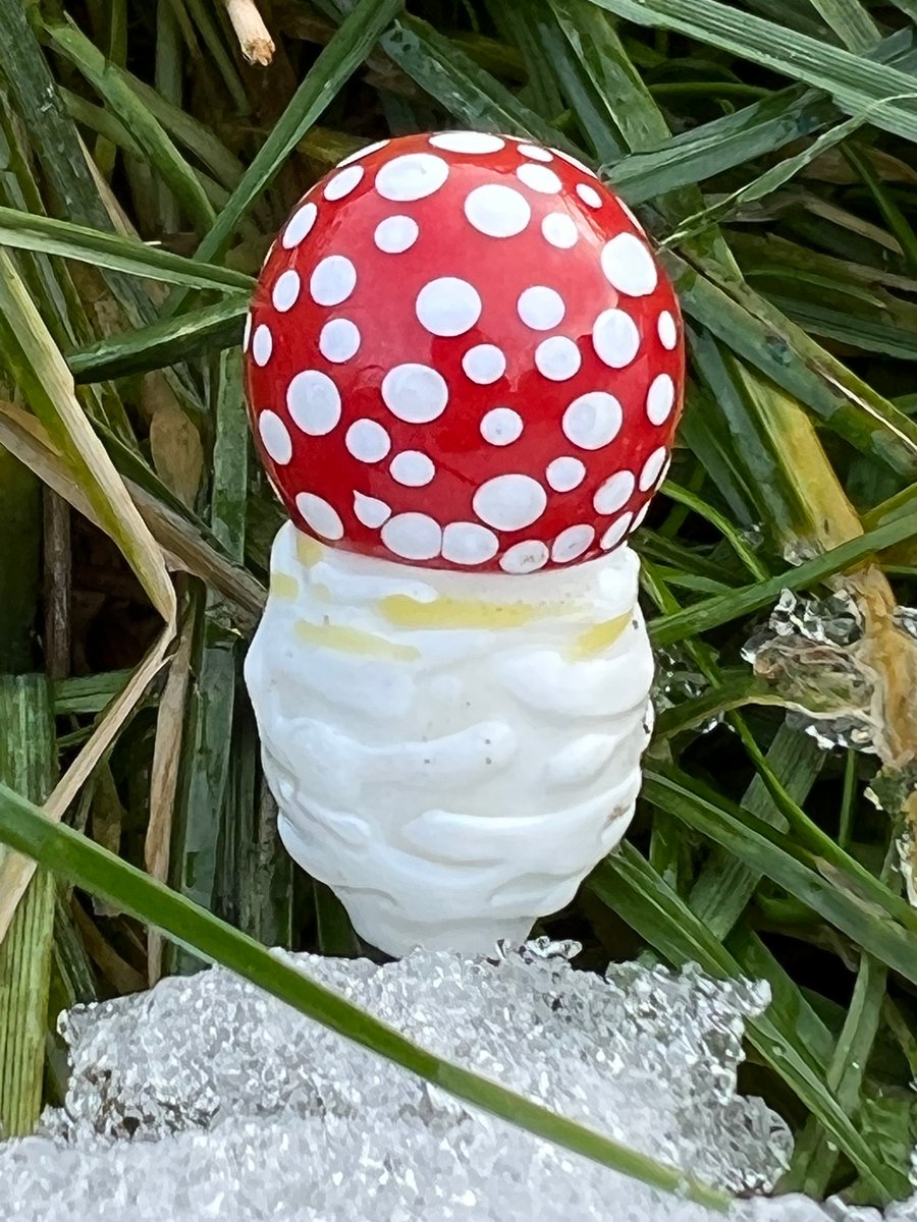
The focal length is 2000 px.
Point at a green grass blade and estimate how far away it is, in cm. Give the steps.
Position in the image: (715, 959)
Endpoints: (610, 856), (904, 1191)
Size in pixels = √((904 − 610)² + (1191 − 856)²) = 446 px
Actual size ≈ 3.8 cm
Distance from the camera = focal length × actual size / size in pixels = 2000 × 3.8 / 446 = 17.0 cm
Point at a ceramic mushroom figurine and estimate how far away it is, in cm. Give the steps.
Position in the image: (459, 530)
Endpoints: (446, 945), (471, 132)
Size in pixels = √((471 − 446)² + (945 − 132)²) = 813 px
Actual size ≈ 5.9 cm
Distance from the camera = focal length × actual size / size in pixels = 2000 × 5.9 / 813 = 14.5 cm
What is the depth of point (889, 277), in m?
0.20
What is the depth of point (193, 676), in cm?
18.2
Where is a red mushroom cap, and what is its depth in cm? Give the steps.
Position in the image: (465, 355)
Endpoints: (336, 169), (597, 554)
Size in pixels = √((597 − 336)² + (554 − 169)²) = 465 px
Actual size ≈ 3.2 cm
Distance from the camera = focal length × actual size / size in pixels = 2000 × 3.2 / 465 = 13.8 cm
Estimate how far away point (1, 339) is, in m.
0.17
